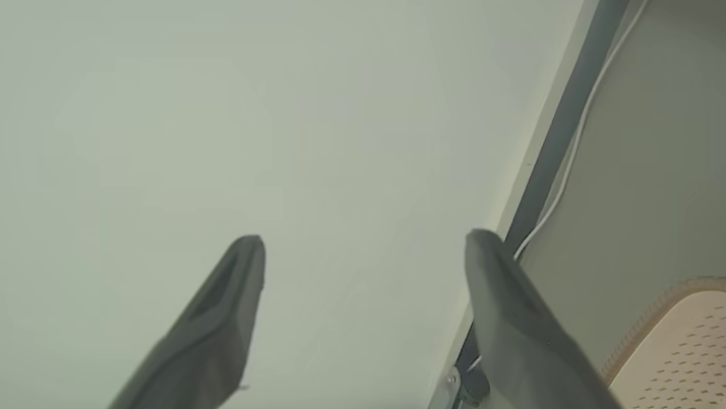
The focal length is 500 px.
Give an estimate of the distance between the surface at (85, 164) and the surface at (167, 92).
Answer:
151 mm
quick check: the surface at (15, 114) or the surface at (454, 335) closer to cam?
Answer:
the surface at (15, 114)
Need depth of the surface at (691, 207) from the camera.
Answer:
562 mm
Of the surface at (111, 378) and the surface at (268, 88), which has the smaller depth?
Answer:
the surface at (268, 88)
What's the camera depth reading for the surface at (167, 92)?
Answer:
621 mm
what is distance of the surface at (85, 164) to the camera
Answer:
649 mm
